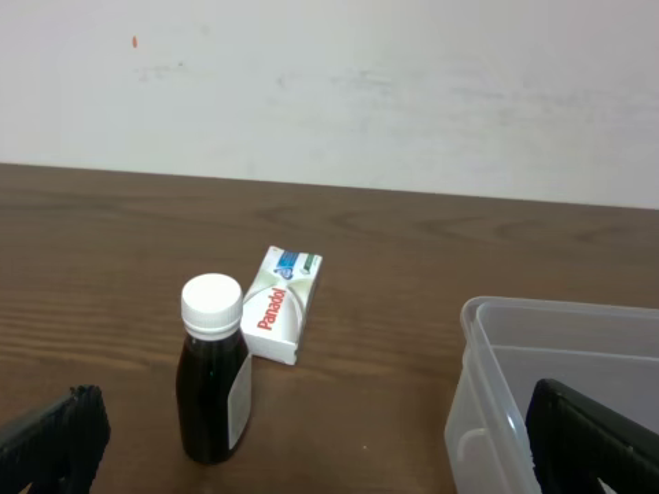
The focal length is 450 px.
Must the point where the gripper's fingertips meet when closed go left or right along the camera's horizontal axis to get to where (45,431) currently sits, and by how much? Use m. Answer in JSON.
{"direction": "left", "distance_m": 0.042}

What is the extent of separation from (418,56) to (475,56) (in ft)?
0.225

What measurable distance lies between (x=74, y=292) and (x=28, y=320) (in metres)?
0.043

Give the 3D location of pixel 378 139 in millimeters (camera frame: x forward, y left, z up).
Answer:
(587, -63, 141)

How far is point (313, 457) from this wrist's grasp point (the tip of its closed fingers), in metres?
0.199

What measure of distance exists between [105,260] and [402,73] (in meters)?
0.398

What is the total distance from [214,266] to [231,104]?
0.770 ft

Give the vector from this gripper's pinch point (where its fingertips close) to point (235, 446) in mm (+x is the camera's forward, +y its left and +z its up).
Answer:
(174, 52, -88)

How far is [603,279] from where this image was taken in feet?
1.599

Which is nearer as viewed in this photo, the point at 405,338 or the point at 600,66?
the point at 405,338

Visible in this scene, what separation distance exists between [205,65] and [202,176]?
0.147m

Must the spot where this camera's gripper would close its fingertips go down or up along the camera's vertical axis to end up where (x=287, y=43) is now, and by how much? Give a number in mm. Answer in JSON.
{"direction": "up", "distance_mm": 273}

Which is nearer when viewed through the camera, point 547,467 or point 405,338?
point 547,467

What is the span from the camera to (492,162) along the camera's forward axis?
609 mm

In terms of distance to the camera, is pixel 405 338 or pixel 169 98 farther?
pixel 169 98

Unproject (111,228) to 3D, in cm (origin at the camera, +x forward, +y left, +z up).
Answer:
(47.3, 23.7, 2.0)

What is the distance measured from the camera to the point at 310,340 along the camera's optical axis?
1.171 feet

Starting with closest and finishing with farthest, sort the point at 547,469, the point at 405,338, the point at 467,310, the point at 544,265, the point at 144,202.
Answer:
the point at 547,469 < the point at 467,310 < the point at 405,338 < the point at 544,265 < the point at 144,202

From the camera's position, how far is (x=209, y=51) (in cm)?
52.2

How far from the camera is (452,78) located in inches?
21.61

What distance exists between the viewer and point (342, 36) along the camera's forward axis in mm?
519

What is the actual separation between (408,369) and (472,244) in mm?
227

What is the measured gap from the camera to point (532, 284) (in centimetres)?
46.2

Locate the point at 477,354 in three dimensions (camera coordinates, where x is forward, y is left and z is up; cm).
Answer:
(21.5, -7.0, -5.1)

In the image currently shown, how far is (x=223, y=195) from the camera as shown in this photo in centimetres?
56.6

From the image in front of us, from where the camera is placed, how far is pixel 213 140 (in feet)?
1.907

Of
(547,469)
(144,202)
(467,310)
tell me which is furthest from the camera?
(144,202)
